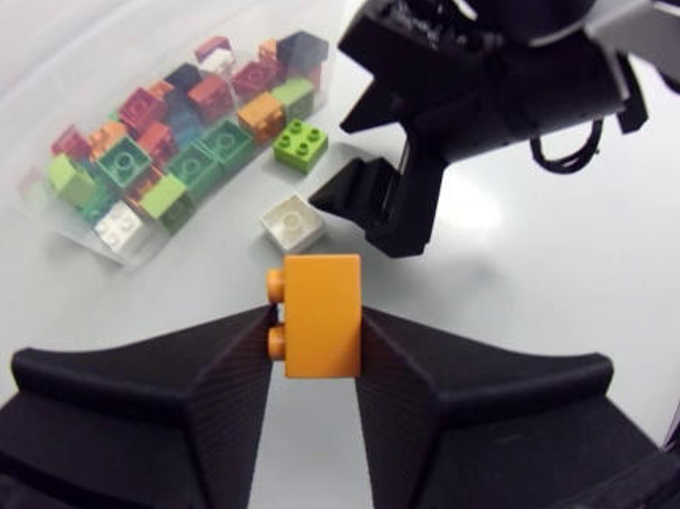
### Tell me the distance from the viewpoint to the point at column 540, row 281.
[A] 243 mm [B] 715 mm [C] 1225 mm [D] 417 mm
[A]

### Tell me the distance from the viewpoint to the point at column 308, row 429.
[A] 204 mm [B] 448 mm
[A]

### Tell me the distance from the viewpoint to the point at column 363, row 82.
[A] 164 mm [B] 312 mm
[B]

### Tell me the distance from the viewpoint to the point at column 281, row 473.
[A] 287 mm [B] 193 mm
[B]

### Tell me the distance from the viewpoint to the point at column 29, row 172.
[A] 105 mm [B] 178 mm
[A]

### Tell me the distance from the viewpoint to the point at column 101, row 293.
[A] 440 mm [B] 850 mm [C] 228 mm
[C]

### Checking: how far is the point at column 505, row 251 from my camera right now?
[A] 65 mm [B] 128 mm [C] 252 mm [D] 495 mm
[C]

